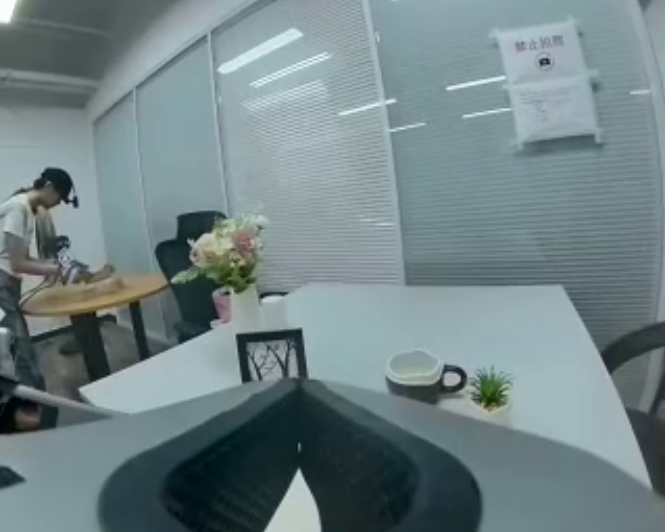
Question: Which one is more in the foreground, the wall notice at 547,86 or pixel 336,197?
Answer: wall notice at 547,86

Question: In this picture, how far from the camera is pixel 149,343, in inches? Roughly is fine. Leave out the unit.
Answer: 103

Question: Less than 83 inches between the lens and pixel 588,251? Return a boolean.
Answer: True

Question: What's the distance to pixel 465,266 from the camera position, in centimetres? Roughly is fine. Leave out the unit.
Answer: 127

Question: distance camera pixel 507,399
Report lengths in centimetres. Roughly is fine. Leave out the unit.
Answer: 42

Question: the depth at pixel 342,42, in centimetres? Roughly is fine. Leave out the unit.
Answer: 127

